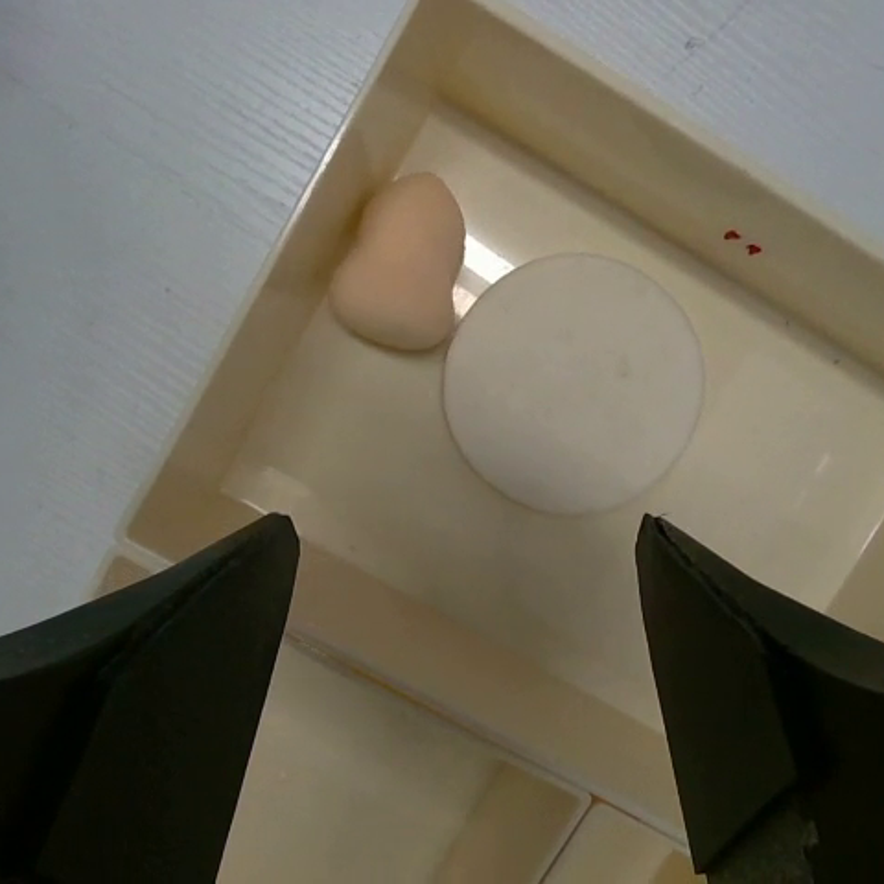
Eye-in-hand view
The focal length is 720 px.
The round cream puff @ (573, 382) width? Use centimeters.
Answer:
~9cm
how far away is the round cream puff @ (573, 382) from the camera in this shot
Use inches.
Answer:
~10in
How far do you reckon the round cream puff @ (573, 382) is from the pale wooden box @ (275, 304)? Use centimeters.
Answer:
~10cm
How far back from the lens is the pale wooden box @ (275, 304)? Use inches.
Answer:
~8in
